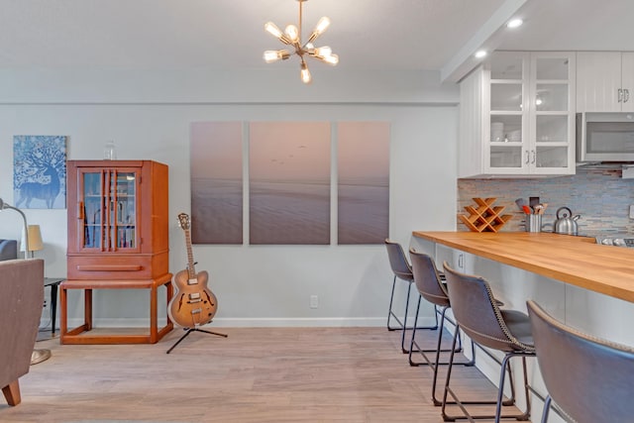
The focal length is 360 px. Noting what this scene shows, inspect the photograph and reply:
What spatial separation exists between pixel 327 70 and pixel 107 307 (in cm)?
302

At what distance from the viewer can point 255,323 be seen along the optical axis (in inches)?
133

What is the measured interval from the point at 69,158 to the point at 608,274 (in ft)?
13.2

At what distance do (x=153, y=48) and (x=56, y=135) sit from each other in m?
1.37

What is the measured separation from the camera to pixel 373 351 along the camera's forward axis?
282 cm

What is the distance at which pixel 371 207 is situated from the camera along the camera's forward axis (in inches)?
133

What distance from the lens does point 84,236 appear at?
299cm

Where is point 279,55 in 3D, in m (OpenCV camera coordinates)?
(-0.21, -0.88, 2.04)

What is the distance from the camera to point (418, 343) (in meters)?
2.98

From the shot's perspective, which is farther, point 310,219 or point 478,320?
point 310,219

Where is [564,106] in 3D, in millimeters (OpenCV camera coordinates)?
(2037, -866, 2953)

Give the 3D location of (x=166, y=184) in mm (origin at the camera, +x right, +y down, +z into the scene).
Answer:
(-1387, -247, 3311)

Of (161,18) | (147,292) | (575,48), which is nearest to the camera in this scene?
(161,18)

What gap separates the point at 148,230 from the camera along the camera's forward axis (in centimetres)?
297

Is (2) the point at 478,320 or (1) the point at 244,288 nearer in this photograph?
(2) the point at 478,320

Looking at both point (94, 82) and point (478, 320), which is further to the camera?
point (94, 82)

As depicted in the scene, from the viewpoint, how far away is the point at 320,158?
337 cm

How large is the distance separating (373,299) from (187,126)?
2.42 meters

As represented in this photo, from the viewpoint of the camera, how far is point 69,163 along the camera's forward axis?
9.69 ft

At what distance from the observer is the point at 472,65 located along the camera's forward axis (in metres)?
2.94

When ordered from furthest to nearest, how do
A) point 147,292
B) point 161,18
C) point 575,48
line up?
point 147,292, point 575,48, point 161,18

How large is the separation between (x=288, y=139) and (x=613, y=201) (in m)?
3.05

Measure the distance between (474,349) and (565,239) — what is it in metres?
1.07
